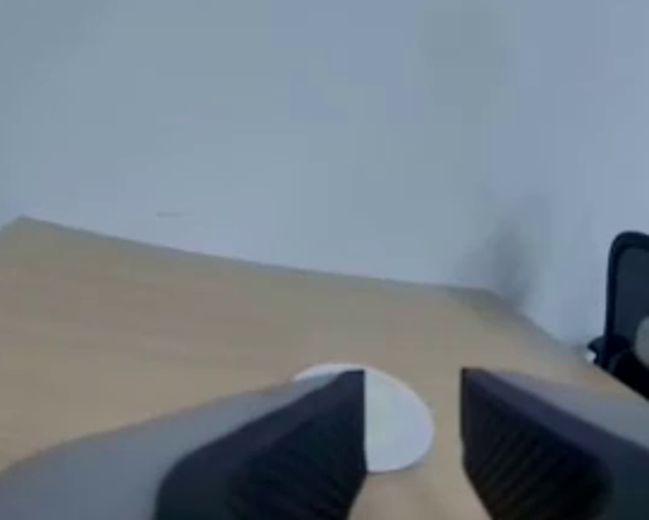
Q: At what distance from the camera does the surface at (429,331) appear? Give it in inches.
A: Around 24.0 in.
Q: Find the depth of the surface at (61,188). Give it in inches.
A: Roughly 22.0 in from the viewpoint.
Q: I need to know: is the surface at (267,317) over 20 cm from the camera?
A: yes
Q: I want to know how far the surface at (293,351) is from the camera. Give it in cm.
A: I'd say 49.0 cm.
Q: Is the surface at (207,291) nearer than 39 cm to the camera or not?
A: no
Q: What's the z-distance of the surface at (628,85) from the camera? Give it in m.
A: It's about 0.703 m away.
